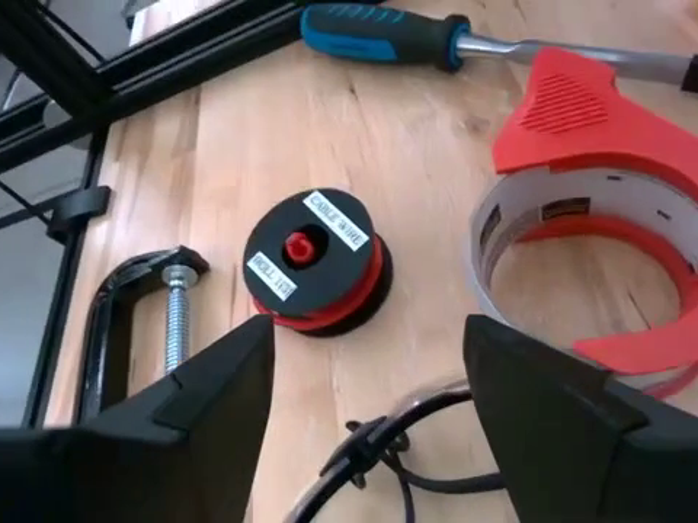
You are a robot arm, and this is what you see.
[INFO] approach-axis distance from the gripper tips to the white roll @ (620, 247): 3.8 in
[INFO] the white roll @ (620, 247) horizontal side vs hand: right
